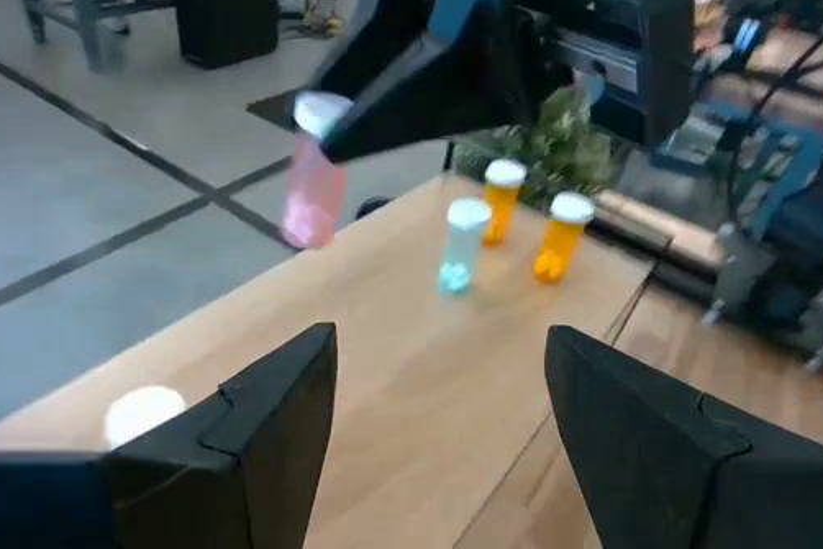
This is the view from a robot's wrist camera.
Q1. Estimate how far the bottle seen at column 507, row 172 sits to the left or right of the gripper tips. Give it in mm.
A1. I'd say 64 mm right.

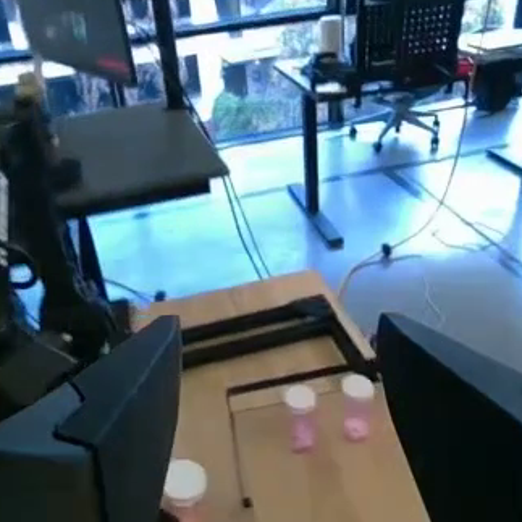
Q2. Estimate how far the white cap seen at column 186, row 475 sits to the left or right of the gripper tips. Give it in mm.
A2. I'd say 44 mm left.

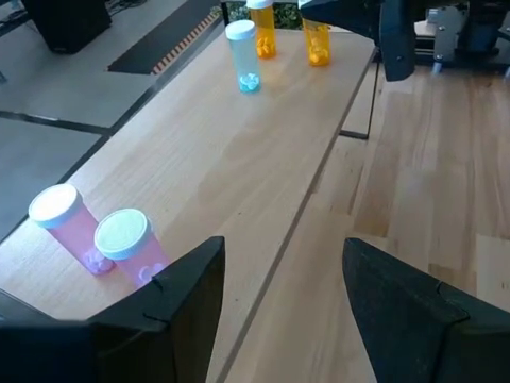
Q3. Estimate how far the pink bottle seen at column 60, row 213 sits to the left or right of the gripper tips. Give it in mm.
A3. I'd say 115 mm left.

